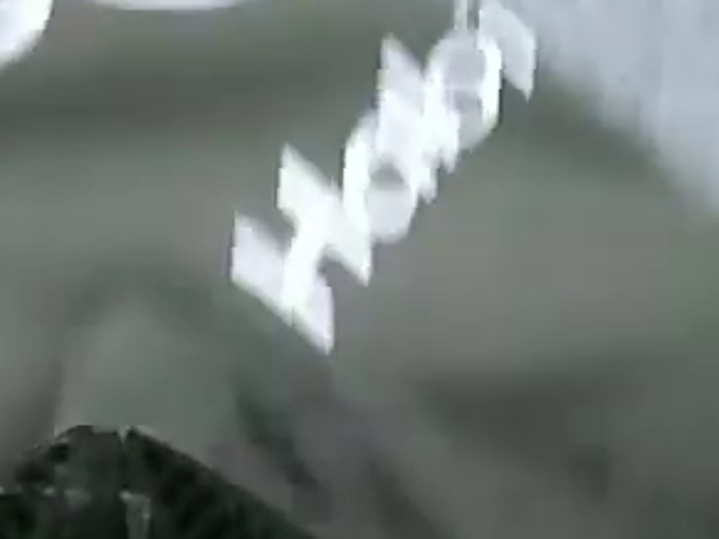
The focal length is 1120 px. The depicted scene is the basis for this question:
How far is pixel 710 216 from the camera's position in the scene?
0.208 m

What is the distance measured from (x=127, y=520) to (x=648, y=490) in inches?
4.79

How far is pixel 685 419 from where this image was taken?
0.695 ft

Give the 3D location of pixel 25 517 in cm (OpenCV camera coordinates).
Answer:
(-3.5, 2.6, 11.3)

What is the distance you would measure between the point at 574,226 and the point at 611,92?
0.023 meters

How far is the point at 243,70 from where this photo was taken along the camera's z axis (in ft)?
0.597

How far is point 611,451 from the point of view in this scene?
0.690 feet

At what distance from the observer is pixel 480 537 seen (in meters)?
0.207

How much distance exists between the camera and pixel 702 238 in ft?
0.680

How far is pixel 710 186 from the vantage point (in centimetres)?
20.7

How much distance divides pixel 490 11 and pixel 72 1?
2.67 inches

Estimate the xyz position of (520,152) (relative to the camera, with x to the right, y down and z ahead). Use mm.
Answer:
(27, -20, 197)

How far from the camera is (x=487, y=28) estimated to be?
191 millimetres

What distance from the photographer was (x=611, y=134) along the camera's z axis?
7.90 inches

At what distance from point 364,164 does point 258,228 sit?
2.1 centimetres

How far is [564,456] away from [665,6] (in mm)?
79

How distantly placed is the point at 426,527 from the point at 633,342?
0.049m

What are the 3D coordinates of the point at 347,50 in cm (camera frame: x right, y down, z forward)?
(-0.2, -3.6, 18.6)
